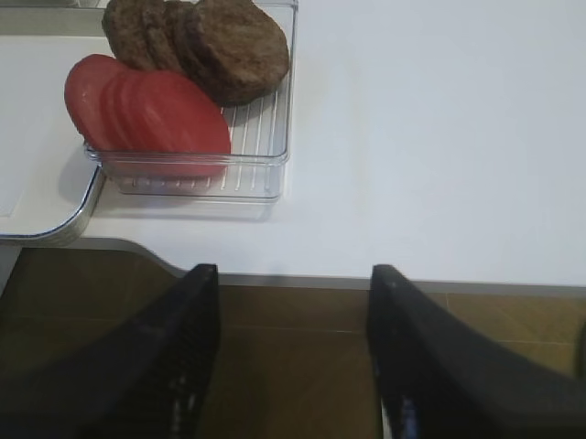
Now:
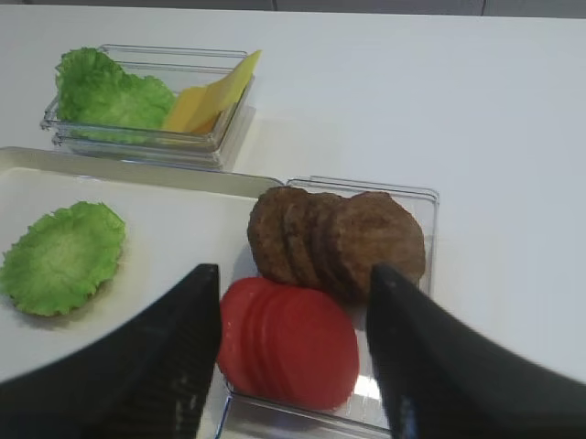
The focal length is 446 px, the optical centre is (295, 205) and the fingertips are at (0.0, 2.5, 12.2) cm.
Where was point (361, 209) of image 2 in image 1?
[222, 5]
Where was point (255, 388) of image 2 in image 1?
[121, 147]
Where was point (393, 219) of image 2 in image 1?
[255, 20]
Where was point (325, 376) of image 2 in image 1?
[194, 140]
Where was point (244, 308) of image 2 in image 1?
[101, 80]
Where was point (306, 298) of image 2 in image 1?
[170, 78]
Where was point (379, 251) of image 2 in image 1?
[242, 44]
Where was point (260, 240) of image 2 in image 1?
[116, 27]
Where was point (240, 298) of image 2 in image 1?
[95, 71]
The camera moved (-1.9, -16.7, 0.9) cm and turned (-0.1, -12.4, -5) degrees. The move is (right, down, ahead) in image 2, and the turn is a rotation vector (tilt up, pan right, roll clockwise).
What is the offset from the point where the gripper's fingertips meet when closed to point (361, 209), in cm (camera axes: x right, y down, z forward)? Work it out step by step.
Same point in image 1: (222, 5)
Lens distortion: small
With the camera's turn undone = (222, 5) rotated by (0.1, 12.4, 5) degrees = (337, 4)
Shift in y = 4 - 209 = -205 px
Pixels from centre = 4 - 205 = -201 px
Depth = (focal length × move down - pixels from centre × move ahead) / shift = (446 × (-16.7) - (-201) × 0.9) / (-205) = (-7448.2 - (-180.9)) / (-205) = -7267.3 / (-205) = 35.5 cm
Right of the camera = (x - centre x) × depth / focal length = (361 - 295) × 35.5 / 446 = 5.3 cm
Down from the camera = (y - centre y) × depth / focal length = (209 - 205) × 35.5 / 446 = 0.3 cm
From the fingertips = (right, down, depth) - fingertips = (5.3, 0.3, 35.5) - (0.0, 2.5, 12.2) = (5.3, -2.2, 23.3) cm
Between the fingers? no
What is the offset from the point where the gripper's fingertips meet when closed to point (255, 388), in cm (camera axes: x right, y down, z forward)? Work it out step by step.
Same point in image 1: (121, 147)
Lens distortion: small
With the camera's turn undone = (121, 147) rotated by (0.1, 12.4, 5) degrees = (230, 139)
Shift in y = 139 - 388 = -249 px
Pixels from centre = 139 - 205 = -66 px
Depth = (focal length × move down - pixels from centre × move ahead) / shift = (446 × (-16.7) - (-66) × 0.9) / (-249) = (-7448.2 - (-59.4)) / (-249) = -7388.8 / (-249) = 29.7 cm
Right of the camera = (x - centre x) × depth / focal length = (255 - 295) × 29.7 / 446 = -2.7 cm
Down from the camera = (y - centre y) × depth / focal length = (388 - 205) × 29.7 / 446 = 12.2 cm
From the fingertips = (right, down, depth) - fingertips = (-2.7, 12.2, 29.7) - (0.0, 2.5, 12.2) = (-2.7, 9.7, 17.5) cm
Between the fingers? no
